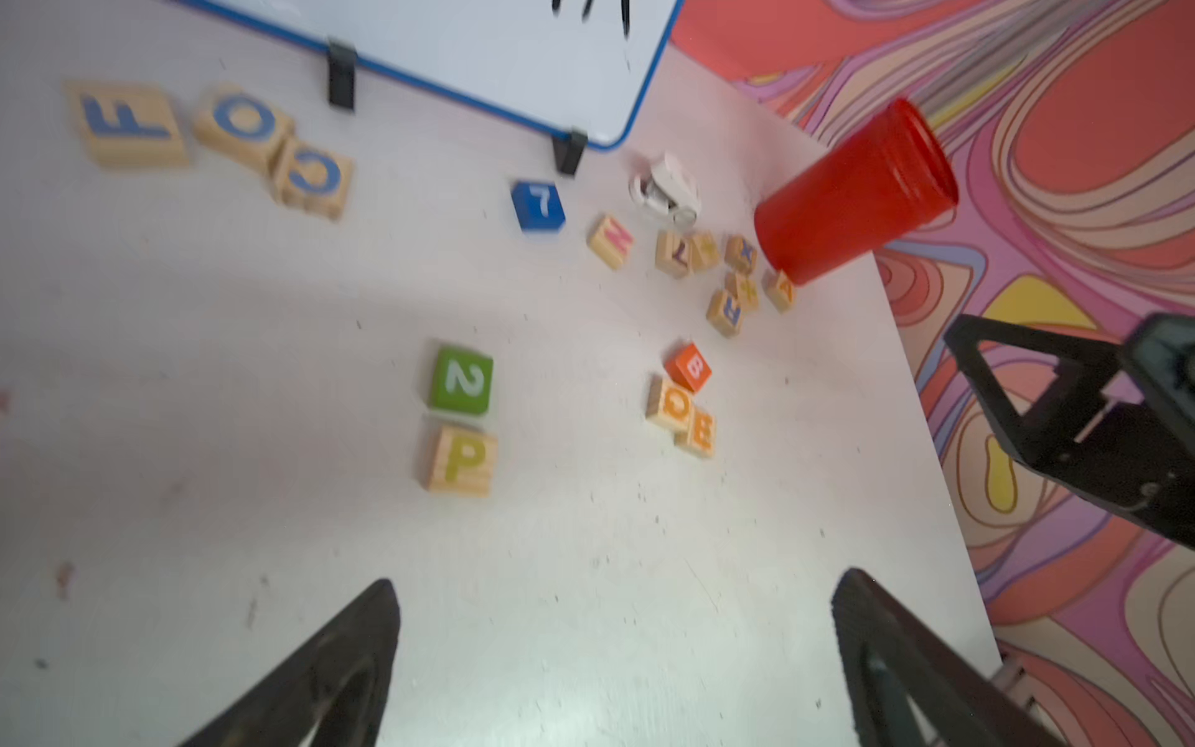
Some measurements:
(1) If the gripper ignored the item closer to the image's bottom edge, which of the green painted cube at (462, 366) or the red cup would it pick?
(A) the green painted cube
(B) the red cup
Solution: (B) the red cup
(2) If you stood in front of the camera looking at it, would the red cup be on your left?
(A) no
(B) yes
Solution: (B) yes
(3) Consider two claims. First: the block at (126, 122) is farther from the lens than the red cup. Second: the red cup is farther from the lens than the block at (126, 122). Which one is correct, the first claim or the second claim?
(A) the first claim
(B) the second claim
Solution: (B) the second claim
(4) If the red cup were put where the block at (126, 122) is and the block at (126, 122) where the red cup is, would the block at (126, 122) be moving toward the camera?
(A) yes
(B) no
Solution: (B) no
